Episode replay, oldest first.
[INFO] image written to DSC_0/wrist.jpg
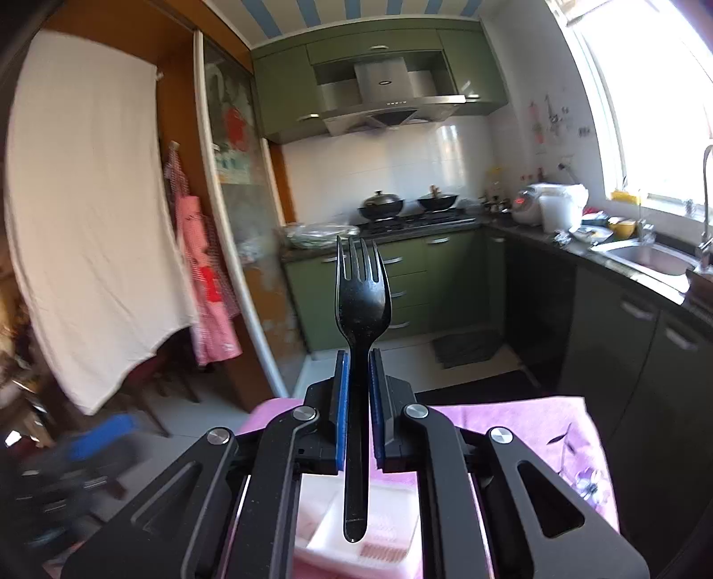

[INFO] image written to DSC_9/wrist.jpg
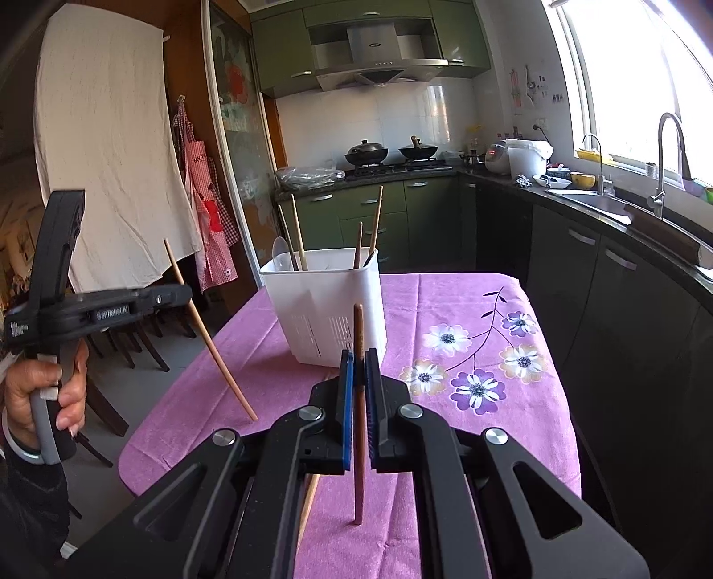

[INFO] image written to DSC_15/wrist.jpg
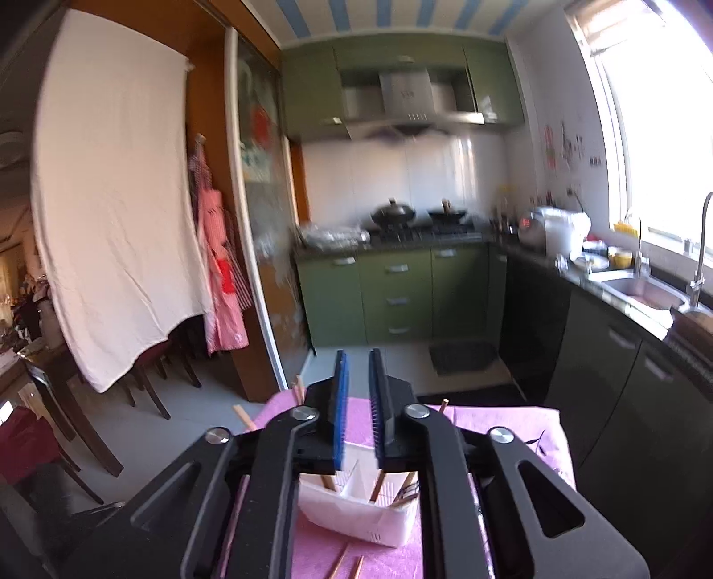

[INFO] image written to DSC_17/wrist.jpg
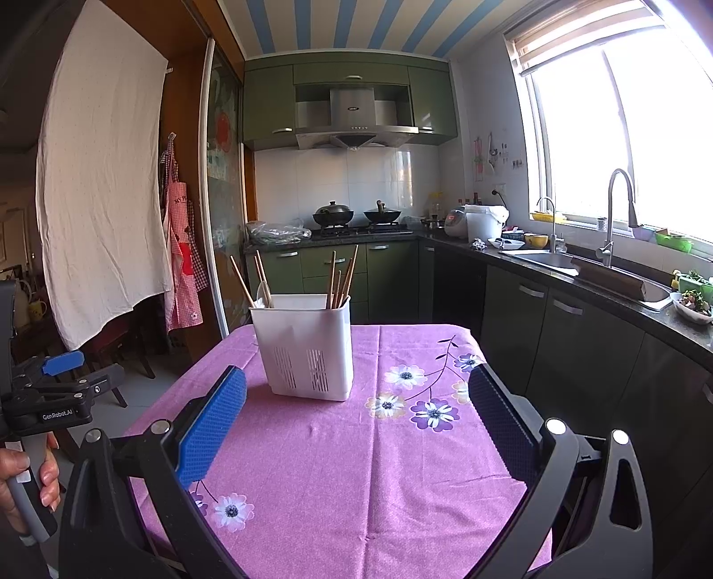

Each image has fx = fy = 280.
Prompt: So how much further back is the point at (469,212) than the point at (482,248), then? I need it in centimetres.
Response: Approx. 19.9 cm.

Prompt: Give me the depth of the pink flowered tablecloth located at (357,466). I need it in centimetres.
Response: Approx. 28.2 cm.

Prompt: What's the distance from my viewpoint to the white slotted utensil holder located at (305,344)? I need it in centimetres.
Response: Approx. 37.8 cm.

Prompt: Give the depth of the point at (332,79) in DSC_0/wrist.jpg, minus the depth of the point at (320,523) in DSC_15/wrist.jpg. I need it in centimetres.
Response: 137.3 cm.

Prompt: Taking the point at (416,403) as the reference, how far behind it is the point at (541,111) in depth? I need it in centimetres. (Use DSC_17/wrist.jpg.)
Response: Approx. 77.3 cm.

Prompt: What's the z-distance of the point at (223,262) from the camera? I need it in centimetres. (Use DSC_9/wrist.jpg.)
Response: Approx. 129.0 cm.

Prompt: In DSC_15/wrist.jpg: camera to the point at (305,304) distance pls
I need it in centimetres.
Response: Approx. 188.9 cm.

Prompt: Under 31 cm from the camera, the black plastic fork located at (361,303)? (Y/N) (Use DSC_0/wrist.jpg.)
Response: Y.

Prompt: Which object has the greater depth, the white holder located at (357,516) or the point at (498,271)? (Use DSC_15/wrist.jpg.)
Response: The point at (498,271).

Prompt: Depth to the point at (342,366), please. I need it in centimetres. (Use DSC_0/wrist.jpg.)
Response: Approx. 10.7 cm.

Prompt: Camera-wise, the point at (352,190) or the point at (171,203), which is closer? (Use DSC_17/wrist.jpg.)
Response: The point at (171,203).

